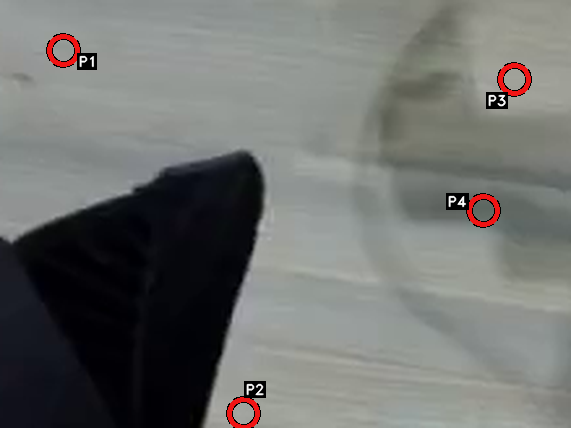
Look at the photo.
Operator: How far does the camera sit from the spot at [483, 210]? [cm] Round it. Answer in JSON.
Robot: {"value_cm": 43}
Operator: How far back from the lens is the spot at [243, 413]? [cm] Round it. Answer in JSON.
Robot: {"value_cm": 47}
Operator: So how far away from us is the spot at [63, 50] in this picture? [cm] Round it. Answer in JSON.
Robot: {"value_cm": 45}
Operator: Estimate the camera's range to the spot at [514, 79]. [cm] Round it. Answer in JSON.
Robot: {"value_cm": 41}
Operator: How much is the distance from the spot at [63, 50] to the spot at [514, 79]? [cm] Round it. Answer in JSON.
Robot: {"value_cm": 20}
